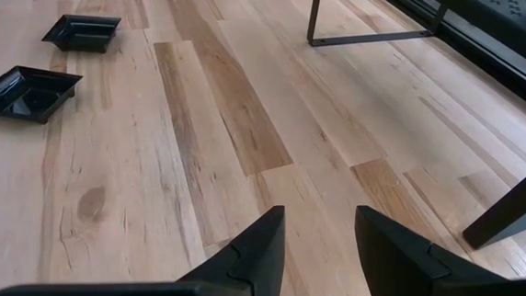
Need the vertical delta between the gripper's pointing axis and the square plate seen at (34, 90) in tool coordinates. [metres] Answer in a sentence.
You need 0.027 m up.
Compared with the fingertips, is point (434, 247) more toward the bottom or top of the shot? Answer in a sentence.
Point (434, 247) is closer to the bottom edge than the fingertips.
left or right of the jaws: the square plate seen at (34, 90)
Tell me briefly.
Left, I think.
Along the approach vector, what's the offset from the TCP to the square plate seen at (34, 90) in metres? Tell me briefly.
Something like 0.183 m.
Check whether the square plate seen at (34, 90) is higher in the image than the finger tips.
Yes.
